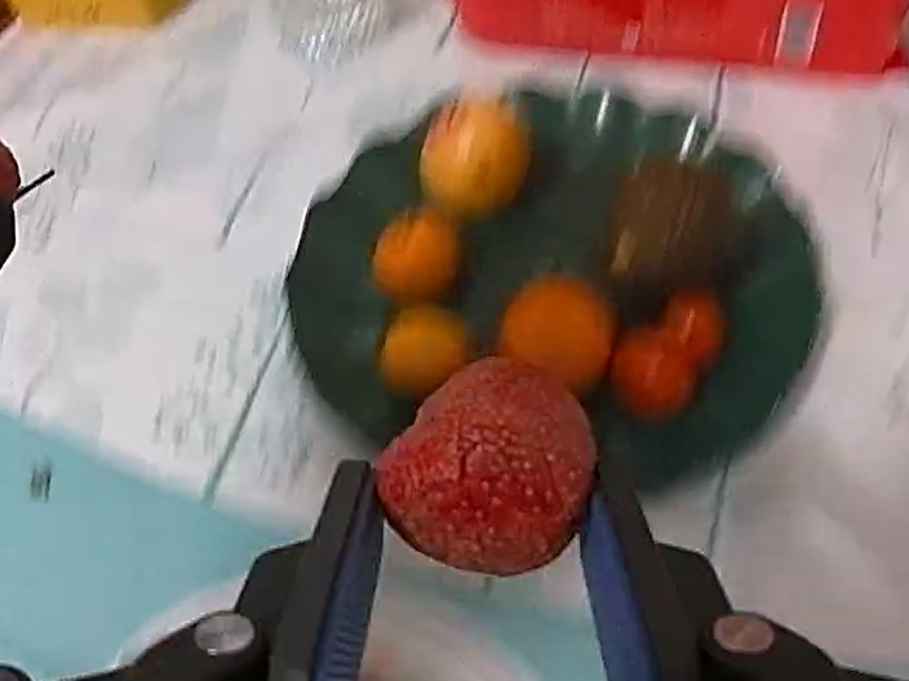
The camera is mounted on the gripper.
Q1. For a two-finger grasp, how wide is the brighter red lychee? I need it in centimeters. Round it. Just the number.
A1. 3

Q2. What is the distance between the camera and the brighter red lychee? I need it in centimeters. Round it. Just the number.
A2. 10

